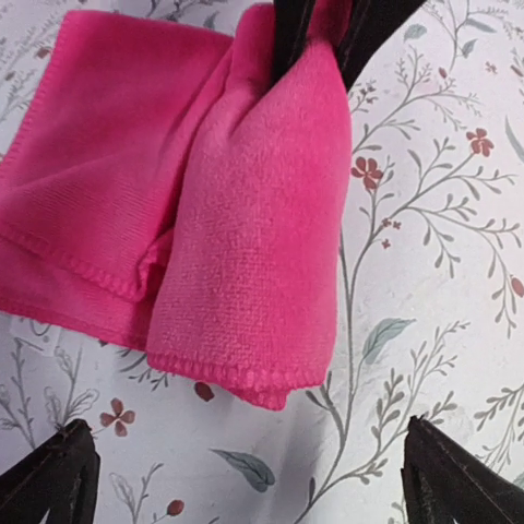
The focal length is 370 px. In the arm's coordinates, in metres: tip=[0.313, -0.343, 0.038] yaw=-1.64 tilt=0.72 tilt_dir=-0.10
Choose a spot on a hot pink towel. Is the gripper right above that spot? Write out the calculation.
Hot pink towel: at (63, 245)
Going straight down, the gripper lands at: (248, 422)
Gap right in the picture ≈ -0.067 m
Gap up in the picture ≈ 0.062 m
Picture right, in the arm's axes = (cos(yaw), sin(yaw)) = (cos(-1.64), sin(-1.64)) = (-0.069, -0.998)
Picture up, in the arm's axes = (-sin(yaw), cos(yaw)) = (0.998, -0.069)
Move = gap right × picture right + gap up × picture up = -0.067 × (-0.069, -0.998) + 0.062 × (0.998, -0.069) = (0.066, 0.063) m
Target = tip + move = (0.313, -0.343) + (0.066, 0.063) = (0.379, -0.280) m
Distance to move = √(0.066² + 0.063²) = 0.091 m
Lined up (within 0.02 m)? 0.091 ≥ 0.02, so no
